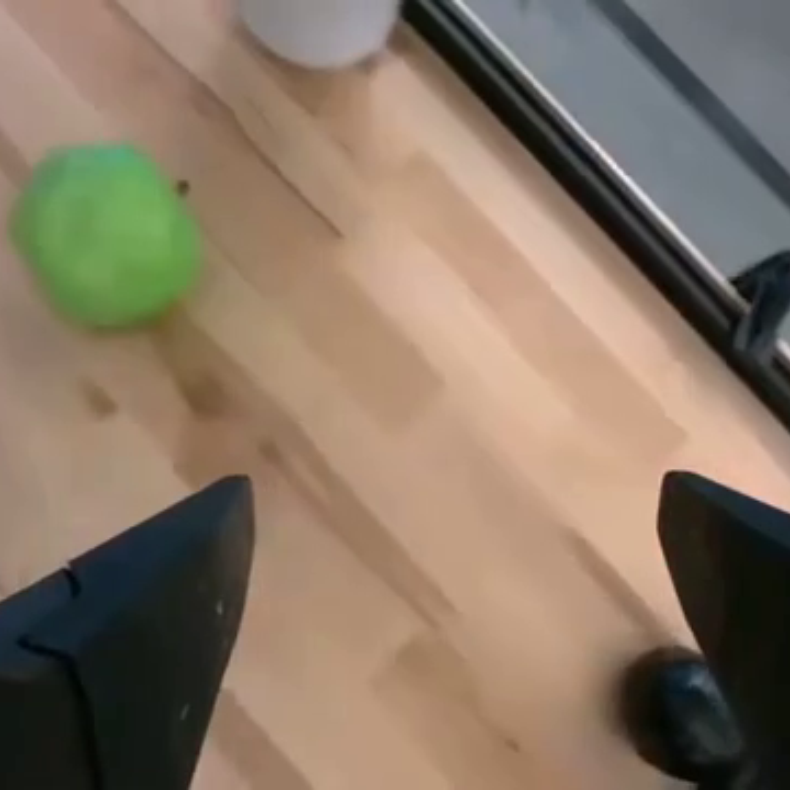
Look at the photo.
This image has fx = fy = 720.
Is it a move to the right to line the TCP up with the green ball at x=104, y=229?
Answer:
no
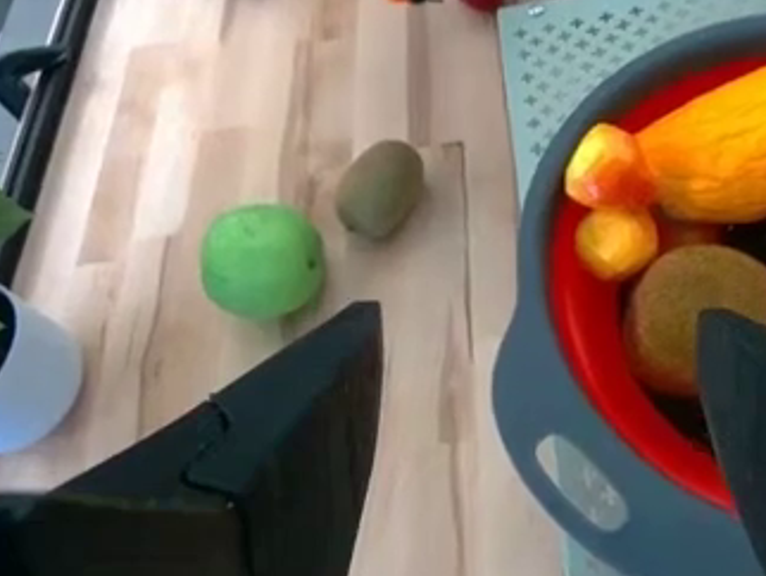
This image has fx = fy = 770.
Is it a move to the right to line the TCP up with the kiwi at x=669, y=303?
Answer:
yes
